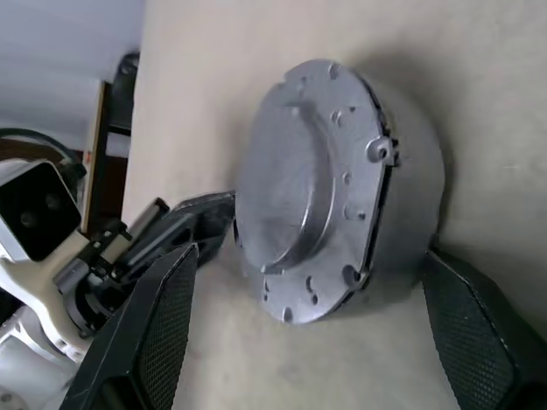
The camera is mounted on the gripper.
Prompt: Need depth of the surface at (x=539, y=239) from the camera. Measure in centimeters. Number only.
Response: 7.9

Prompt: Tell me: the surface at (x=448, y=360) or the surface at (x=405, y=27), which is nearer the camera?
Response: surface at (x=448, y=360)

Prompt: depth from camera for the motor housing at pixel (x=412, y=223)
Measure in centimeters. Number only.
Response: 8.5

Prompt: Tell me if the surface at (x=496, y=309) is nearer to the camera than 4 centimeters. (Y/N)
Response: N.

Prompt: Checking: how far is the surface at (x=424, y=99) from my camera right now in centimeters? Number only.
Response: 10.2

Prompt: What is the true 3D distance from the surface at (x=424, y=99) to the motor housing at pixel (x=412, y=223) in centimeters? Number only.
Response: 4.1

